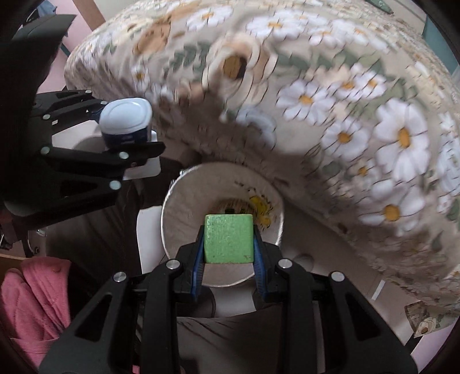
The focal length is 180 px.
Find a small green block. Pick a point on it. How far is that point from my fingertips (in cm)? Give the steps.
Where the fingertips would meet: at (229, 237), depth: about 12.9 cm
Small green block: at (229, 234), depth: about 9.9 cm
Ahead = object depth - fingertip depth = 9.9 - 12.9 = -3.0 cm
Right of the fingertips: about 0.0 cm
Down from the fingertips: about -1.1 cm
Distance = sqrt(ahead^2 + right^2 + down^2) = sqrt((-3.0)^2 + 0.0^2 + (-1.1)^2) = 3.2 cm
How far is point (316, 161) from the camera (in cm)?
14.7
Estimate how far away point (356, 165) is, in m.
0.127
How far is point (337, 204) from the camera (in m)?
0.168
